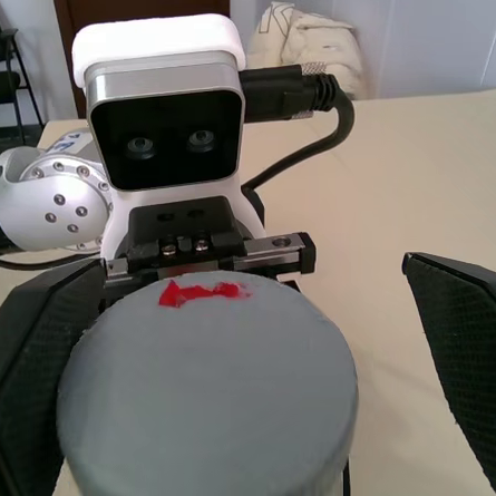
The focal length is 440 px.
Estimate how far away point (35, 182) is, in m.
0.22
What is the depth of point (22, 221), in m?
0.22
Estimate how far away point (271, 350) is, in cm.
7.4
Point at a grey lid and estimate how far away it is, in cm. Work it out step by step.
Location: (222, 398)
Edge pixels: (60, 385), (356, 385)
Span in the image = 356 − 60 = 296 px
Physical span ≈ 4.9 cm
Depth = focal length × physical span ÷ span in the image = 440 × 4.9 ÷ 296 = 7.3 cm
